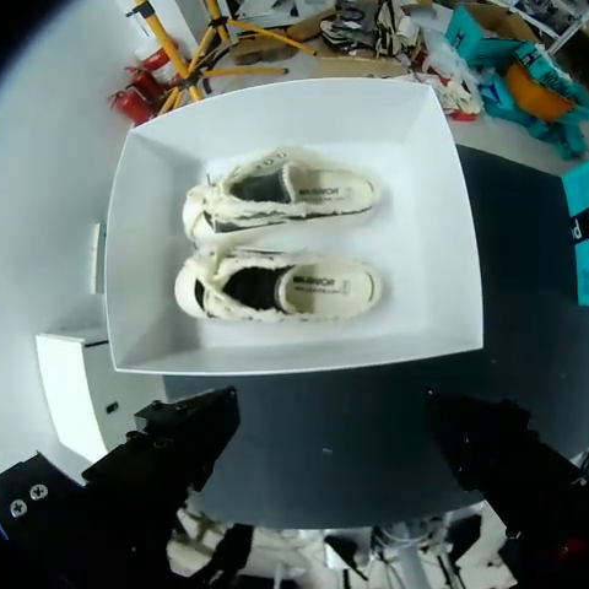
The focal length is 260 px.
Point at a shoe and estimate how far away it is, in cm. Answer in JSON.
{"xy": [239, 285], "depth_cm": 27.8}
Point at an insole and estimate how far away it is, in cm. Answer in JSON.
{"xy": [331, 291], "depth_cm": 31.4}
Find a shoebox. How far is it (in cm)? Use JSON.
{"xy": [416, 239], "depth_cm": 34.2}
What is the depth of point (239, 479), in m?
0.346
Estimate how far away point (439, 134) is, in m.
0.220
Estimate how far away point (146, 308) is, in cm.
27.0
